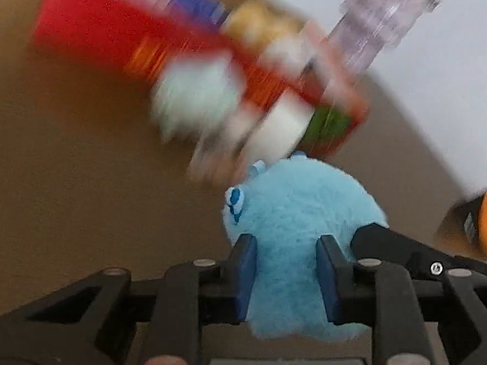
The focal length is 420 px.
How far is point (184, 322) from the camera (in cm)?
7.0
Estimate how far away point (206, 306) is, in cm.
9.0
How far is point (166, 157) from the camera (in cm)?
28.8
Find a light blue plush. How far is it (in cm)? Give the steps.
Location: (292, 201)
Endpoints: (299, 333), (307, 157)
Size in pixels = sqrt((307 - 299)**2 + (333 - 157)**2) = 176 px
True size ~ 6.8 cm
Distance from the camera = focal length * true size / size in pixels = 420 * 6.8 / 176 = 16.2 cm
